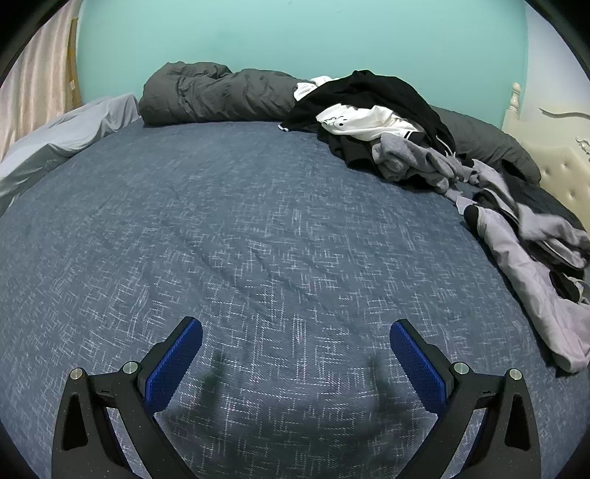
**the spot at pixel (434, 91) further than 2000 millimeters from cam**
no

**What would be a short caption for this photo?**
Gripper over a bed with heaped clothes

**distance camera the spot at pixel (238, 264)**
202 millimeters

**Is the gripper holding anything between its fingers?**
No, there is nothing between the gripper's fingers.

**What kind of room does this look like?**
A bedroom

